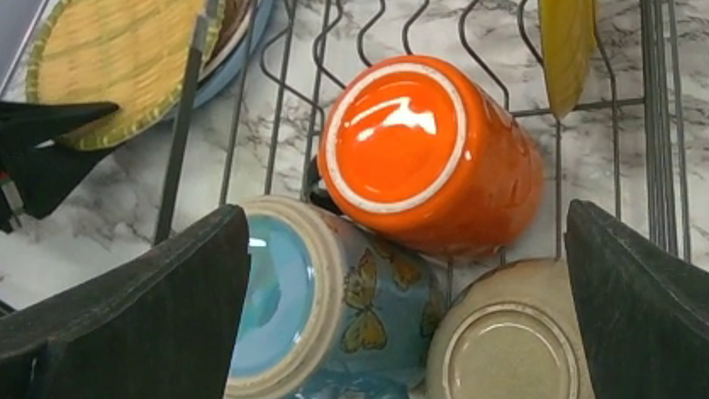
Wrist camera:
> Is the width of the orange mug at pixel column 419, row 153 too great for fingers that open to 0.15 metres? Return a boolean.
False
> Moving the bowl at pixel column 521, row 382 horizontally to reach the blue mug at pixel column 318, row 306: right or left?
left
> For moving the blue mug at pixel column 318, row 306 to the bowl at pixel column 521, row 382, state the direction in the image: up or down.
down
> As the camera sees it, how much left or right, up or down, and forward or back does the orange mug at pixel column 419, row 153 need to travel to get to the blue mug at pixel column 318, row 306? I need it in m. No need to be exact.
0.04 left, 0.06 down, 0.04 back
